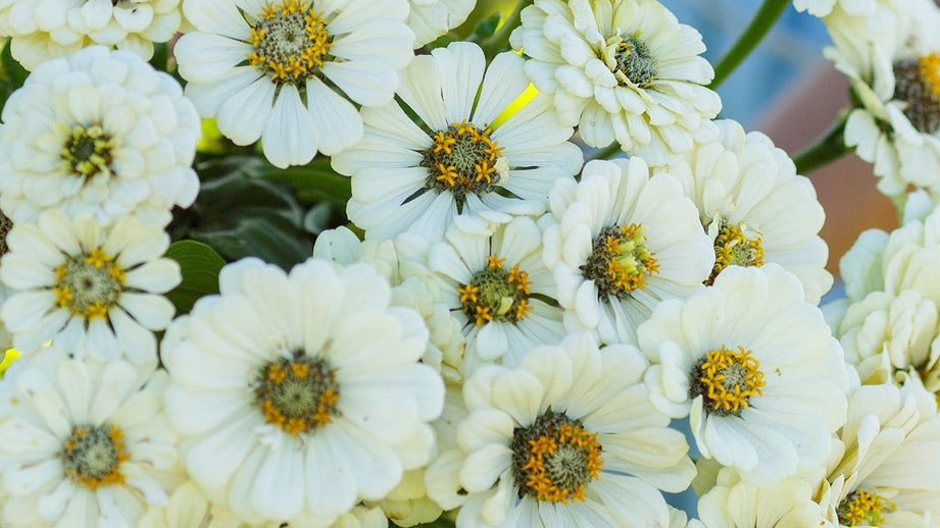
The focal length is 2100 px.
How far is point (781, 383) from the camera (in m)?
0.546
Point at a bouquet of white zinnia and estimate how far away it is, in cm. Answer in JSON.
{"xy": [351, 229], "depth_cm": 58.0}
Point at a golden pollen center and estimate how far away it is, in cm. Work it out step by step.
Location: (554, 458)
Edges: (514, 476), (599, 439)
Apparent size = √((599 − 514)² + (476 − 439)²) = 93 px
Actual size ≈ 2.4 cm
Distance = focal length × actual size / apparent size = 2100 × 2.4 / 93 = 54.2 cm
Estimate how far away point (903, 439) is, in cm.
56.8
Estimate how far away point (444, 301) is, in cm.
53.5
